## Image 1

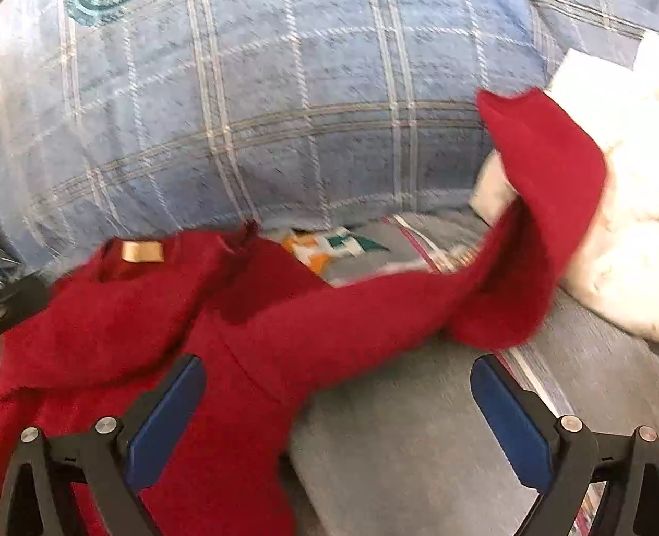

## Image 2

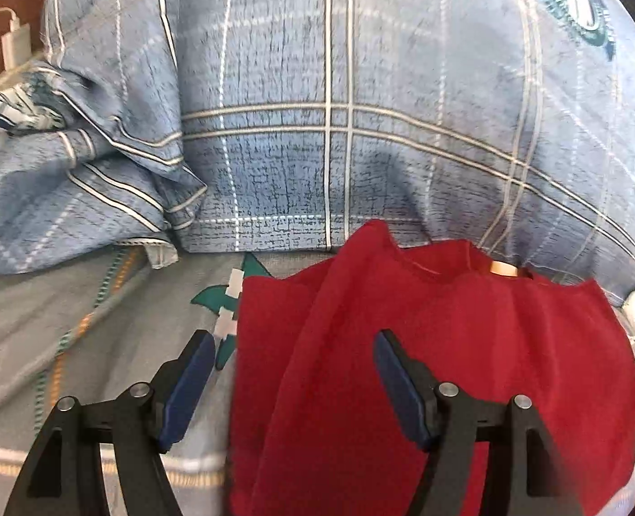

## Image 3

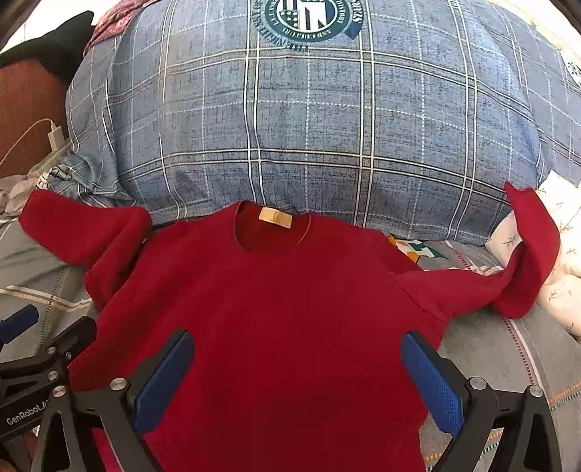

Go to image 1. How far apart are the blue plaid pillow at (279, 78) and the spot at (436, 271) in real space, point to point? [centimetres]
Around 20.0 centimetres, point to point.
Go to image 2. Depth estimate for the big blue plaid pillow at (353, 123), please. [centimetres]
Roughly 16.2 centimetres.
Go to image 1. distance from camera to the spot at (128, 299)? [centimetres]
The camera is 22.7 centimetres from the spot at (128, 299).
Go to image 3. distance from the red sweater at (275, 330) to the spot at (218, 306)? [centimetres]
It comes to 6.4 centimetres.
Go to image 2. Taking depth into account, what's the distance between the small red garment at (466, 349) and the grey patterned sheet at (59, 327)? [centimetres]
It comes to 23.9 centimetres.
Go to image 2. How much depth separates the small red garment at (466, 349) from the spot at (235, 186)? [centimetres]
I'd say 5.7 centimetres.
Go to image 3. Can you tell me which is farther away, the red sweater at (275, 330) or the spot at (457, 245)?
That's the spot at (457, 245).
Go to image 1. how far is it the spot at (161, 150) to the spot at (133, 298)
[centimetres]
My estimate is 13.5 centimetres.
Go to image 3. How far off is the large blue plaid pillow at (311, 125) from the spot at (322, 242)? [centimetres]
Best guess: 15.3 centimetres.
